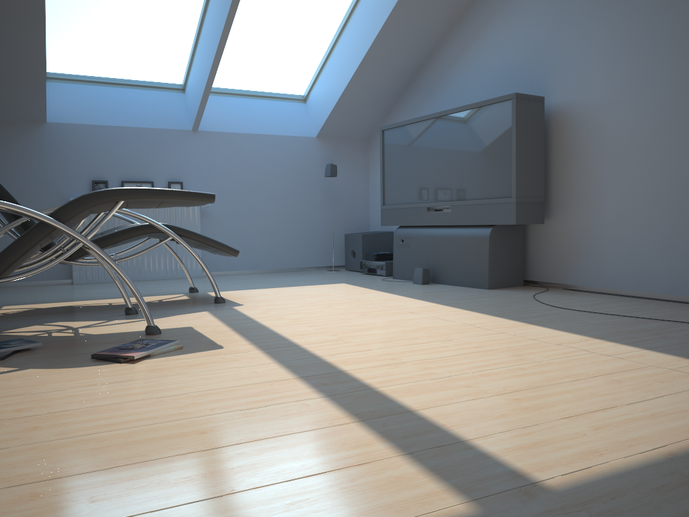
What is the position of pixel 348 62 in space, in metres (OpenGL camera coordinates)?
(0.04, 1.95, -5.96)

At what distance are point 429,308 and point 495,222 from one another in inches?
49.2

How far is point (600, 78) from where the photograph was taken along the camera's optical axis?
4137mm

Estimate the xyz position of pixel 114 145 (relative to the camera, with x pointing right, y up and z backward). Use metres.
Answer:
(-2.22, 1.09, -5.76)

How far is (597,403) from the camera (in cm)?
169

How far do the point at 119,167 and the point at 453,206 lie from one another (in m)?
3.23

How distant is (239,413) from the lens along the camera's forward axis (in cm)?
165

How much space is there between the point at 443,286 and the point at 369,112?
8.30 ft

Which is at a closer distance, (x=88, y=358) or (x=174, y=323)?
(x=88, y=358)

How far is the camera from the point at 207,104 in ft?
20.8

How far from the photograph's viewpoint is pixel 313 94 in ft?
22.1

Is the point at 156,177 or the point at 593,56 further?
the point at 156,177

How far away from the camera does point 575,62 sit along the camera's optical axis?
14.2 feet

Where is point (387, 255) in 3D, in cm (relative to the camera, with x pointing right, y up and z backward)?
(43, 3, -602)

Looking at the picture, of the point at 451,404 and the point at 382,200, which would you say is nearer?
the point at 451,404

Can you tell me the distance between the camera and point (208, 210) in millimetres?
6204

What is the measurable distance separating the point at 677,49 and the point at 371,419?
10.9 ft

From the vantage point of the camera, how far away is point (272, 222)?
21.4 feet

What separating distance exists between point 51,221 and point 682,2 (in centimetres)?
374

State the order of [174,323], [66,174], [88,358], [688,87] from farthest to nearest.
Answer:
[66,174], [688,87], [174,323], [88,358]

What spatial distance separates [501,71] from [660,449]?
421 cm

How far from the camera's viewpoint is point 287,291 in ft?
15.4

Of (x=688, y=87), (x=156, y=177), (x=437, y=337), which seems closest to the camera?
(x=437, y=337)
